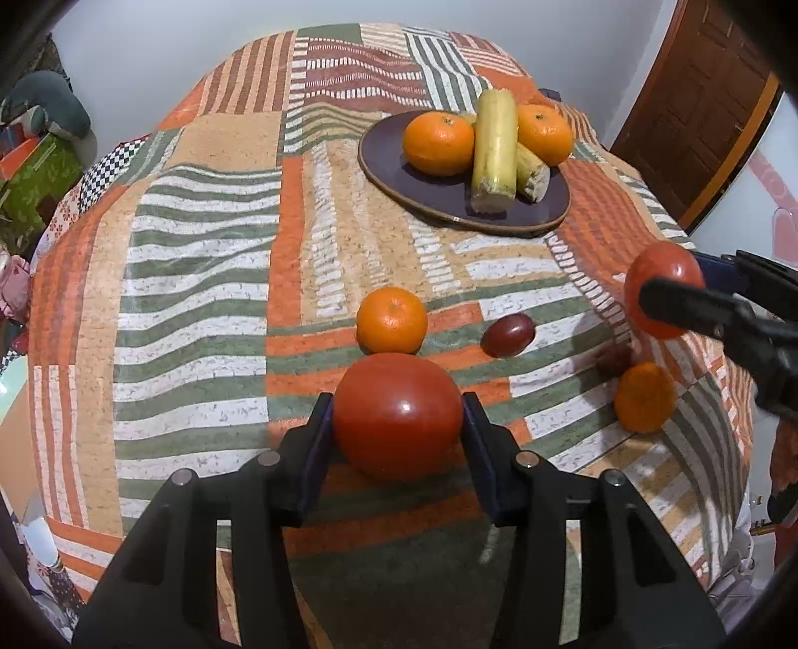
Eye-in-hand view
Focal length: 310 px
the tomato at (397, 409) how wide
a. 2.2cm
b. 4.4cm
b

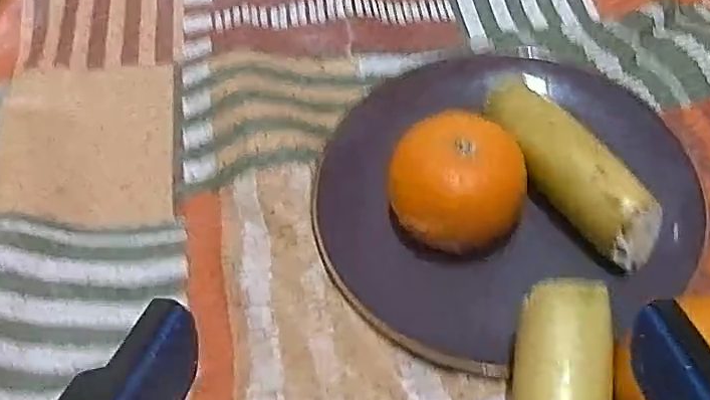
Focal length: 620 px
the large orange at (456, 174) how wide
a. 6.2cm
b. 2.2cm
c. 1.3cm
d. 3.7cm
a

